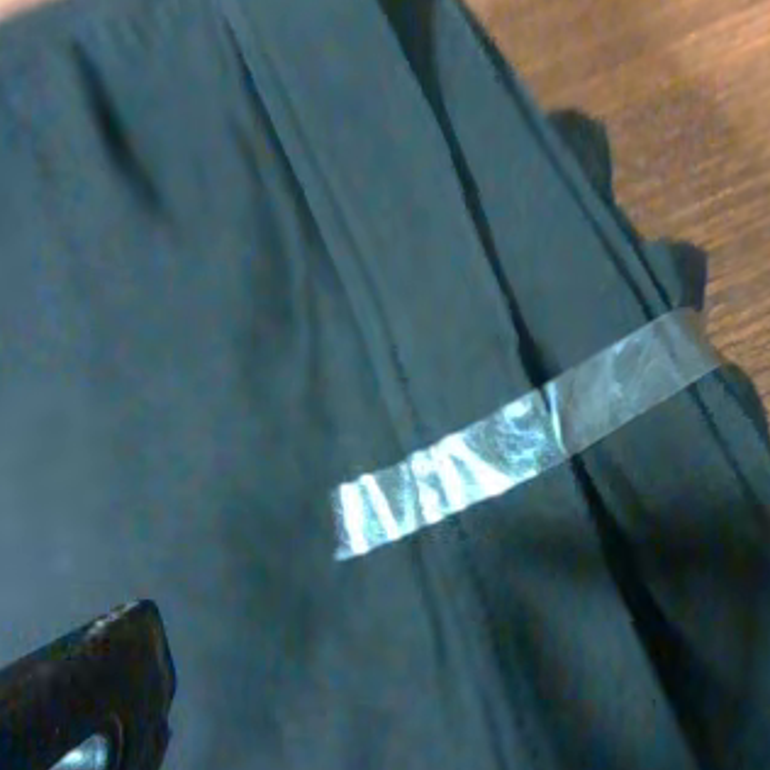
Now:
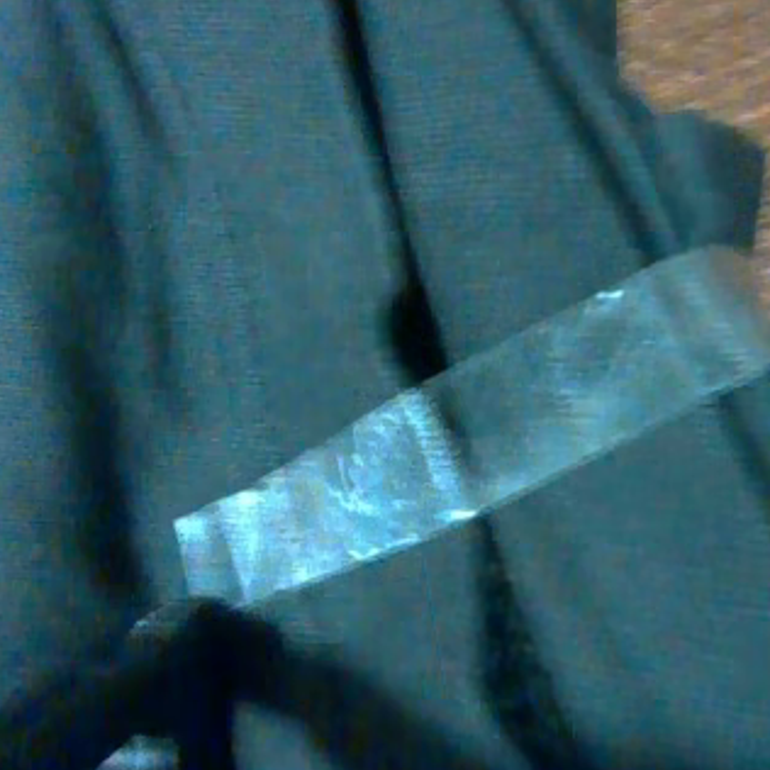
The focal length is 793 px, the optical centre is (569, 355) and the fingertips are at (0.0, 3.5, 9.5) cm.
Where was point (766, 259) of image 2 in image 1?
[712, 302]
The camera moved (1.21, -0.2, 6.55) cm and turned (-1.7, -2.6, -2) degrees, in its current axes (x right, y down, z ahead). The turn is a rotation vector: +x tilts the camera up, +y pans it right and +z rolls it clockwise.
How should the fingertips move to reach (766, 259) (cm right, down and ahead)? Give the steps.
Same point in image 1: (712, 302)
Lens distortion: small
Corrected for the turn = (712, 302) rotated by (1.7, 2.6, 2) degrees = (752, 283)
Disparity in y = 283 − 259 = 24 px
Pixels from centre = 283 − 355 = -72 px
Depth = (focal length × move down − pixels from centre × move ahead) ÷ disparity = (793 × (-0.2) − (-72) × 6.55) ÷ 24 = (-158.6 − (-471.6)) ÷ 24 = 313 ÷ 24 = 13.0 cm
Right of the camera = (x − centre x) × depth ÷ focal length = (766 − 569) × 13.0 ÷ 793 = 3.2 cm
Down from the camera = (y − centre y) × depth ÷ focal length = (259 − 355) × 13.0 ÷ 793 = -1.6 cm
Offset = (right, down, depth) − fingertips = (3.2, -1.6, 13.0) − (0.0, 3.5, 9.5) = (3.2, -5.1, 3.5) cm
If I closed now, would that point be between the fingertips? no
